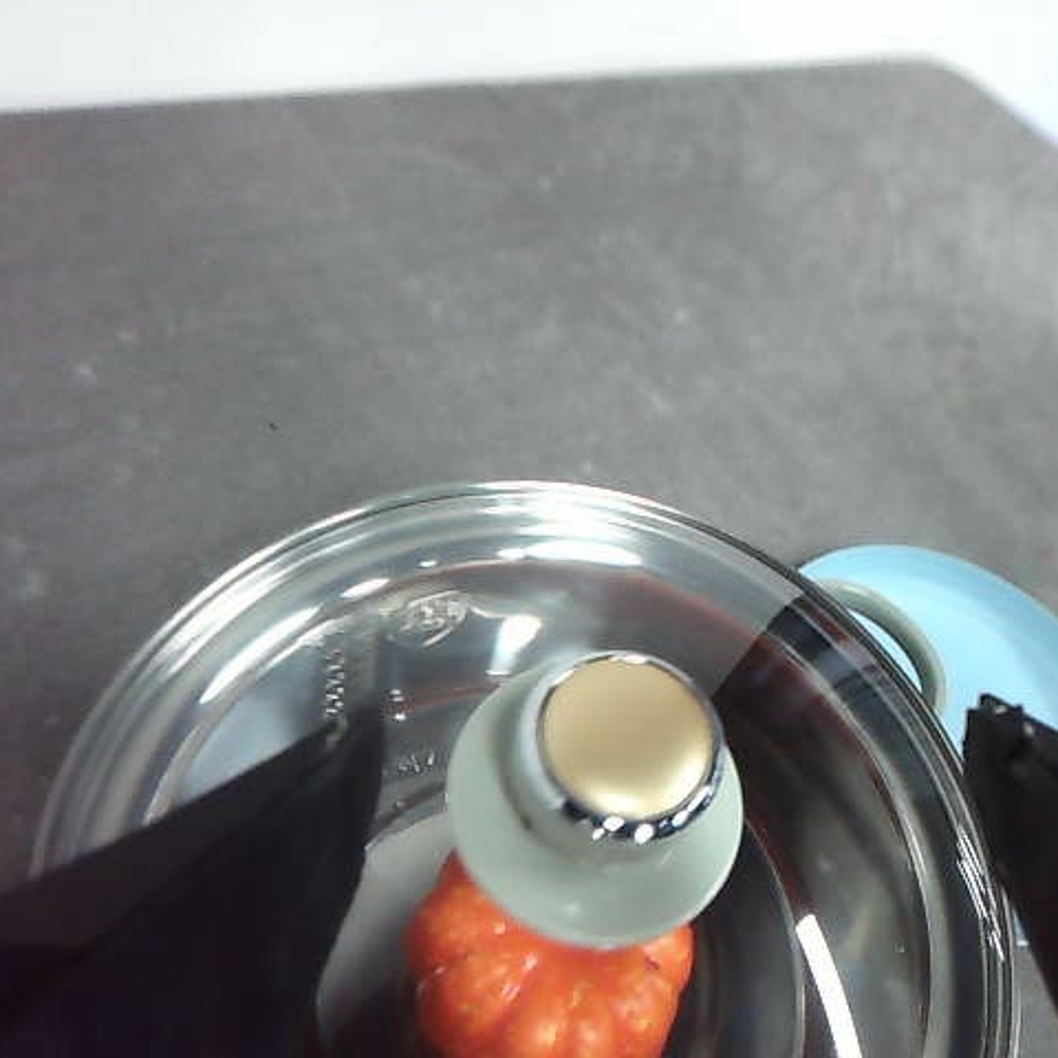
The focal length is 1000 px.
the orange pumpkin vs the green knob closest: The green knob
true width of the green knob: 6.4 cm
